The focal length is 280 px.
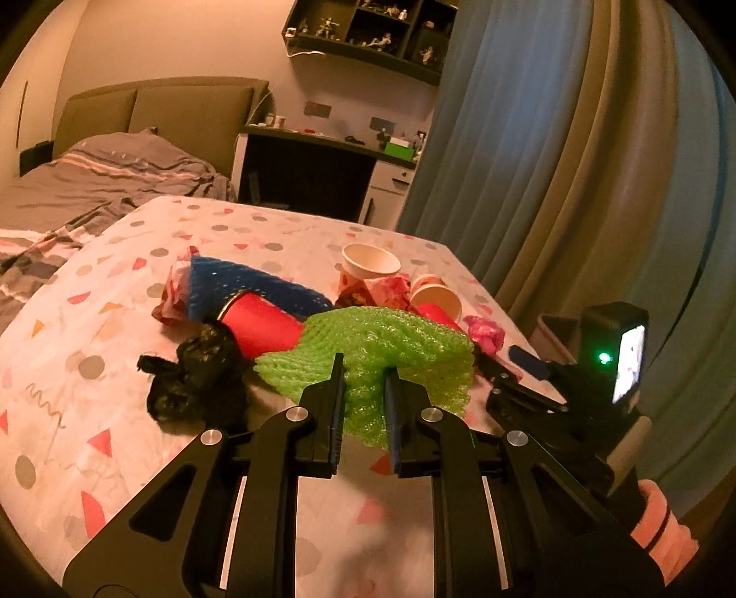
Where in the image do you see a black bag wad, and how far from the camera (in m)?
(193, 377), 0.153 m

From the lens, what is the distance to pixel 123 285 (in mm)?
266

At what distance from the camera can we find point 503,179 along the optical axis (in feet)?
2.399

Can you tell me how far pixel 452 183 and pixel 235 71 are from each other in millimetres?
1641

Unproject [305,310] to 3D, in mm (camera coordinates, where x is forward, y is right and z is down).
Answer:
(276, -60, 17)

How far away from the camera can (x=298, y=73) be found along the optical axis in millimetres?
1423

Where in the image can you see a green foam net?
[390,354]

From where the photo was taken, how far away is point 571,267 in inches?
21.16

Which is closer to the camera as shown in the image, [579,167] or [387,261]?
[387,261]

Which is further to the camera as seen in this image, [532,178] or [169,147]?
[169,147]

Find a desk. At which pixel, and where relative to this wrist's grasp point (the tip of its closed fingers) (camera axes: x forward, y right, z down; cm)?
[321, 161], offset (132.0, -24.3, -77.7)

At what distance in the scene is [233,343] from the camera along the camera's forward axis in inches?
6.65

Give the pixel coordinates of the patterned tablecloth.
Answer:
[69,345]

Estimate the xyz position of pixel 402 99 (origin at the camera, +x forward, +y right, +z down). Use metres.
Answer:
(1.651, 0.268, -1.387)

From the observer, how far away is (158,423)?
16.1cm

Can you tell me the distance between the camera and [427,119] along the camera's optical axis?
1754mm

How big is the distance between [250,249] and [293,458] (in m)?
0.430

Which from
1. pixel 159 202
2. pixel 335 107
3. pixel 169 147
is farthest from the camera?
pixel 335 107

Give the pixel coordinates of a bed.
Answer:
[92,183]

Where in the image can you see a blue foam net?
(248, 280)

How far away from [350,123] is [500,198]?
142.1 centimetres

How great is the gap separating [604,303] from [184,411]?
2.458 ft

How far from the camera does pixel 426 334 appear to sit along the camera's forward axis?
0.353 ft
